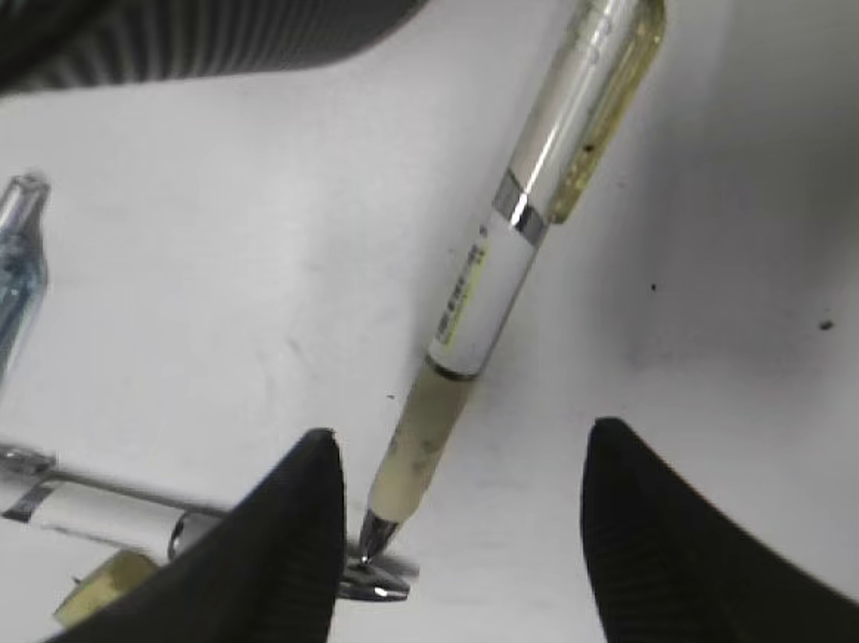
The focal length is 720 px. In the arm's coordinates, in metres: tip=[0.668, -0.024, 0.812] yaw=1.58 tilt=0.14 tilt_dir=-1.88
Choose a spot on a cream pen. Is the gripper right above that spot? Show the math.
Cream pen: at (512, 280)
Spot straight below the gripper: (483, 386)
Error right in the image ~ 0.005 m
Error up in the image ~ 0.023 m
Image right, in the arm's axes = (cos(yaw), sin(yaw)) = (cos(1.58), sin(1.58)) = (-0.009, 1.000)
Image up, in the arm's axes = (-sin(yaw), cos(yaw)) = (-1.000, -0.009)
Move = error right * image right + error up * image up = 0.005 * (-0.009, 1.000) + 0.023 * (-1.000, -0.009) = (-0.023, 0.005) m
New position = tip + move = (0.668, -0.024) + (-0.023, 0.005) = (0.645, -0.019) m
Length of the move = sqrt((-0.023)**2 + 0.005**2) = 0.024 m
Lined up (within 0.02 m)? 0.024 >= 0.02, so no
